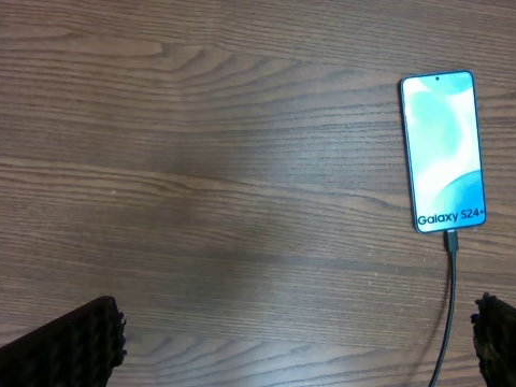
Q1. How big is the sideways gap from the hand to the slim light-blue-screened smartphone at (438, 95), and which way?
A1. It's 147 millimetres right.

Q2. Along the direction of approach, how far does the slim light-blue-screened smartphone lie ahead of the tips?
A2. 281 millimetres along the approach axis.

